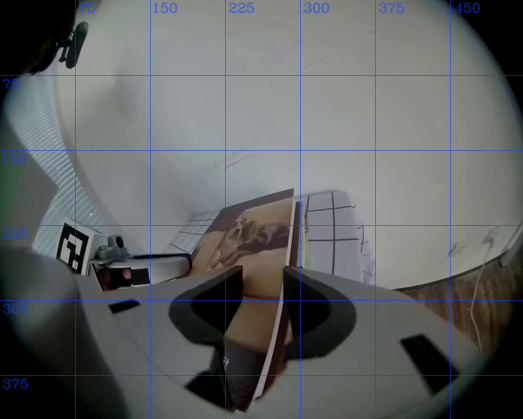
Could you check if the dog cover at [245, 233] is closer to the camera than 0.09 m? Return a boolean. False
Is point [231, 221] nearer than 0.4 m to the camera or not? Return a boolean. True
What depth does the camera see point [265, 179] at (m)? 0.28 m
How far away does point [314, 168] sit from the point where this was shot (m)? 0.22 m
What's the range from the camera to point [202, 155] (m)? 0.30 m
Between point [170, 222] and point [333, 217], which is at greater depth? Point [170, 222]
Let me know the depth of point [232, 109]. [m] 0.20 m
